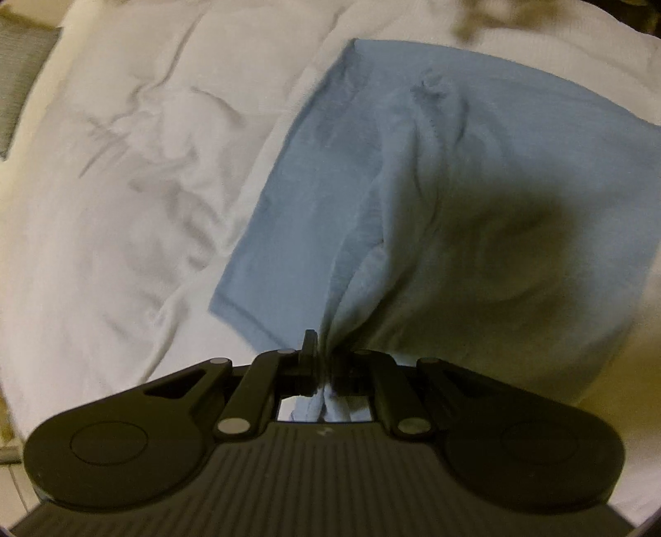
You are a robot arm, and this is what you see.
Question: How far away does the spot at pixel (102, 392) sit from the point where this was shot?
Answer: about 30 centimeters

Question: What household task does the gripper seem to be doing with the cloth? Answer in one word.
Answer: Folding

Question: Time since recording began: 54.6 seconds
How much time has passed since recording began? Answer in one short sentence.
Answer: 54.6 seconds have passed since recording began.

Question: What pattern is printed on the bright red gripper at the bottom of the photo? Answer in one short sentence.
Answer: The gripper is black, not bright red.

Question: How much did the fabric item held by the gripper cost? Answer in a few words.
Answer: Can't tell from the photo.

Question: How far is the light blue garment at (413, 186) from me, looking through this camera?
Answer: about 16 centimeters

